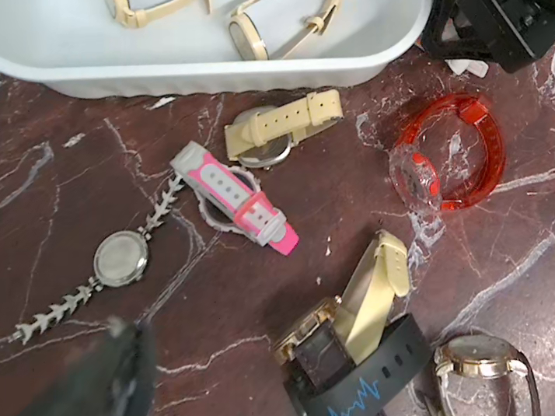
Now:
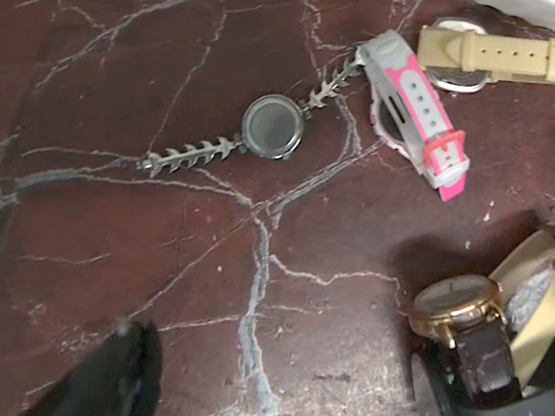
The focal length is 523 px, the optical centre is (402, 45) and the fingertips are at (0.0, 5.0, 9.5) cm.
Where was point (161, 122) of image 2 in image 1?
[25, 297]
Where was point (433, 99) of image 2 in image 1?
[237, 178]
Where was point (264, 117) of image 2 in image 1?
[111, 254]
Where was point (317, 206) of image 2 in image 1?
[180, 306]
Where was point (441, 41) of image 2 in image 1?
[237, 132]
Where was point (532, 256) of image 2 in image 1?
[365, 263]
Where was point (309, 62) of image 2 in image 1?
[141, 195]
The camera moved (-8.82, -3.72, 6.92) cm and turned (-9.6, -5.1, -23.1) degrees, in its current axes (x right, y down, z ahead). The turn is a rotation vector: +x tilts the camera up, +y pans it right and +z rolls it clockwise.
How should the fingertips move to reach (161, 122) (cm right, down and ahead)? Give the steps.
Match in image 1: (25, 297)
Lens distortion: small
Corrected for the turn = (25, 297) rotated by (9.6, 5.1, 23.1) degrees = (59, 48)
Shift in x = 59 − 161 = -102 px
Pixels from centre = 59 − 402 = -343 px
Depth = (focal length × move right − pixels from centre × move ahead) / shift = (523 × (-8.82) − (-343) × 6.92) / (-102) = (-4612.86 − (-2373.56)) / (-102) = -2239.3 / (-102) = 22.0 cm
Right of the camera ≈ -10.1 cm
Down from the camera ≈ 3.0 cm
From the fingertips = (right, down, depth) − fingertips = (-10.1, 3.0, 22.0) − (0.0, 5.0, 9.5) = (-10.1, -2.0, 12.5) cm
Between the fingers? no
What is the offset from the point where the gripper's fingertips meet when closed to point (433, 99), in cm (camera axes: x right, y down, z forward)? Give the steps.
Match in image 1: (237, 178)
Lens distortion: small
Corrected for the turn = (237, 178) rotated by (9.6, 5.1, 23.1) degrees = (268, 25)
Shift in x = 268 − 433 = -165 px
Pixels from centre = 268 − 402 = -134 px
Depth = (focal length × move right − pixels from centre × move ahead) / shift = (523 × (-8.82) − (-134) × 6.92) / (-165) = (-4612.86 − (-927.28)) / (-165) = -3685.58 / (-165) = 22.3 cm
Right of the camera ≈ 1.3 cm
Down from the camera ≈ 2.1 cm
From the fingertips = (right, down, depth) − fingertips = (1.3, 2.1, 22.3) − (0.0, 5.0, 9.5) = (1.3, -2.9, 12.8) cm
Between the fingers? no
